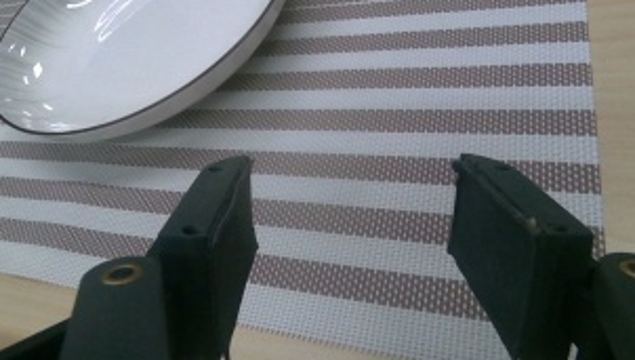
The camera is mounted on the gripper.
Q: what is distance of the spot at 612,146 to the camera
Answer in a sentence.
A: Measured from the camera, the spot at 612,146 is 156 mm away.
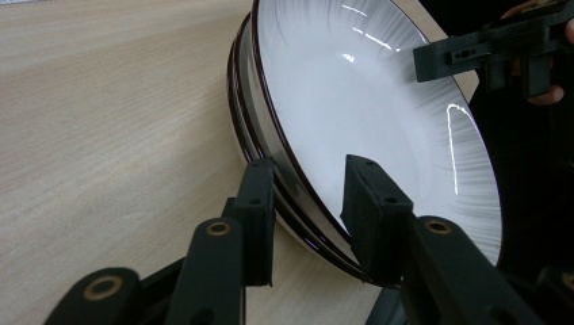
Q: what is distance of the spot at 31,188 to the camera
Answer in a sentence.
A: Measured from the camera, the spot at 31,188 is 105 mm away.
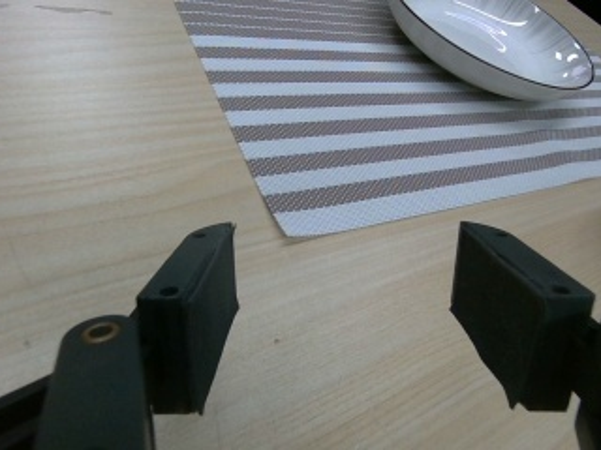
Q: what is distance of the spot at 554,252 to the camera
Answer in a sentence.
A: Measured from the camera, the spot at 554,252 is 219 mm away.
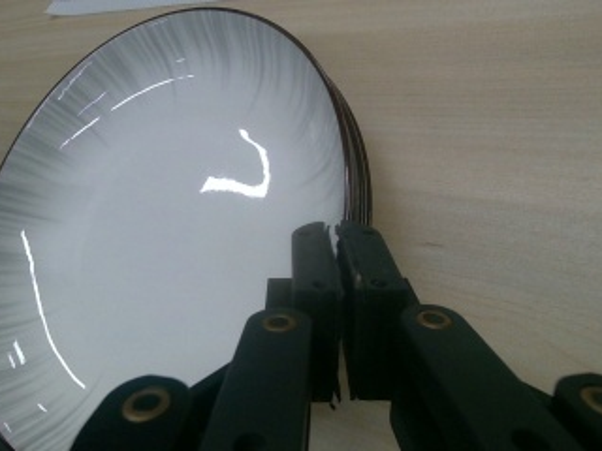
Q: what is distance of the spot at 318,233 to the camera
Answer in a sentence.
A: Measured from the camera, the spot at 318,233 is 100 mm away.
